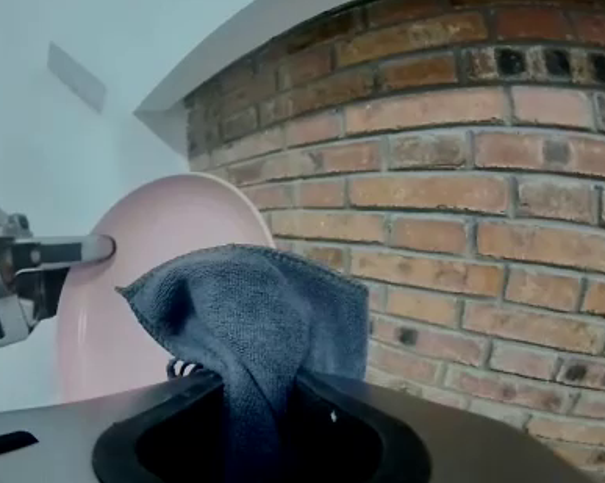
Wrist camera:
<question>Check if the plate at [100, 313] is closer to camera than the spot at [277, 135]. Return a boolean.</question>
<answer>True</answer>
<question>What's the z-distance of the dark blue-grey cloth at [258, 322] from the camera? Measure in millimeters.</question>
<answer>It's roughly 98 millimeters from the lens.</answer>
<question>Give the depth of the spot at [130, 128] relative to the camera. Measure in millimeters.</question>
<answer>Roughly 508 millimeters.</answer>
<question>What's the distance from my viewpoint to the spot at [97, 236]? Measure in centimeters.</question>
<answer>It's 18.9 centimeters away.</answer>
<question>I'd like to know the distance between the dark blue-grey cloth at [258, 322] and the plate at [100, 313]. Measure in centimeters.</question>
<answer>Around 23.1 centimeters, point to point.</answer>
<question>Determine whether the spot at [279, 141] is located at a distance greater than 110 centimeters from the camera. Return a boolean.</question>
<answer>False</answer>
